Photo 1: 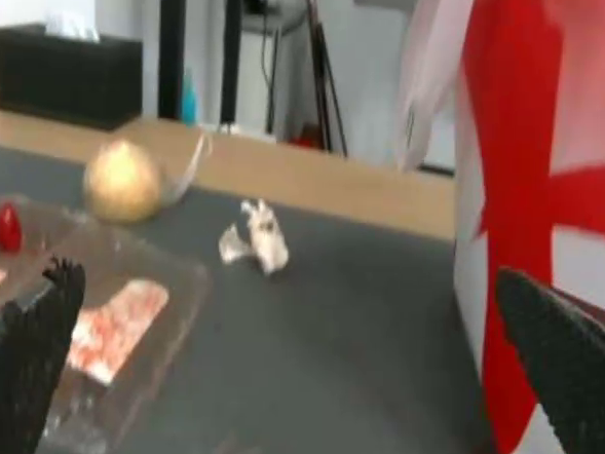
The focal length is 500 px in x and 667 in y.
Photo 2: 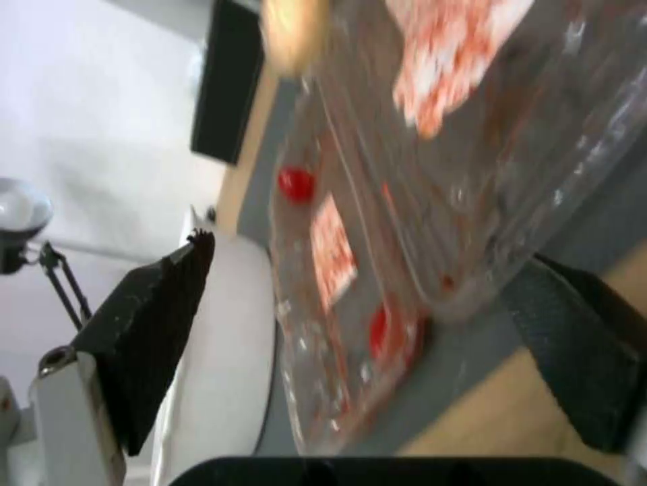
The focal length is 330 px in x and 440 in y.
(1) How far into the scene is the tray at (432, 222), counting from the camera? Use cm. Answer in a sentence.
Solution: I'd say 16.6 centimetres.
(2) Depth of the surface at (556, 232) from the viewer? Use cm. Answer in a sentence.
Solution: That's 11.4 centimetres.
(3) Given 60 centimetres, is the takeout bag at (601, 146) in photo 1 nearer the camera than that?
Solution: Yes
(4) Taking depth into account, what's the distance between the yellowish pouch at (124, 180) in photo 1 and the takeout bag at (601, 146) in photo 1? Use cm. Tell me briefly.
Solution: Approximately 41.0 centimetres.
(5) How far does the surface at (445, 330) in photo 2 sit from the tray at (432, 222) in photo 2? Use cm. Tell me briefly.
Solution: Looks like 4.1 centimetres.
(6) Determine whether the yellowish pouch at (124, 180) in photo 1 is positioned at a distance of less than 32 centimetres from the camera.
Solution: No
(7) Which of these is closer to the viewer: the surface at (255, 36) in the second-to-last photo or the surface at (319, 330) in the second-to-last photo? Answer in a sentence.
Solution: It looks like the surface at (319, 330) in the second-to-last photo is nearer.
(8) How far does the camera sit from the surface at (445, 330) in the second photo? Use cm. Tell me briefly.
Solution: 15.0 centimetres or so.
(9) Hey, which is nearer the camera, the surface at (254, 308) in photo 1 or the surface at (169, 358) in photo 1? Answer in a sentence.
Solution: The surface at (169, 358) in photo 1 is closer to the camera.
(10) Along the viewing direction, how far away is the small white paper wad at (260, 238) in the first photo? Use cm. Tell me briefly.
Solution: 47.8 centimetres.
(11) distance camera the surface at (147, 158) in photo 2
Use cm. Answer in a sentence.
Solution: It's about 78.1 centimetres away.
